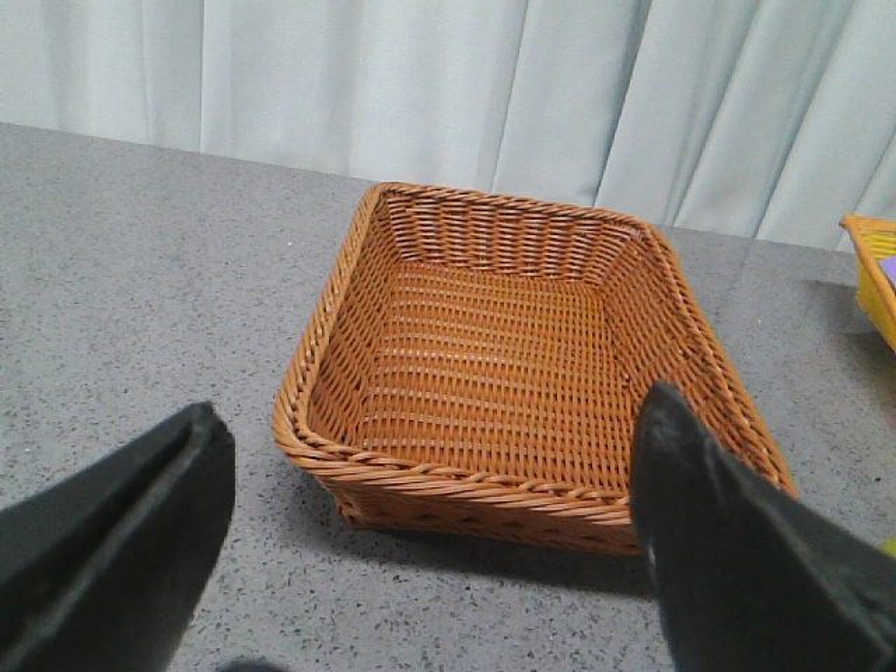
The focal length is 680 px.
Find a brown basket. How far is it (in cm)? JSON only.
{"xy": [492, 378], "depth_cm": 44.8}
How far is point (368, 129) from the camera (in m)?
0.73
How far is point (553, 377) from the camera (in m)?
0.46
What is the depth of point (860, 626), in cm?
6.4
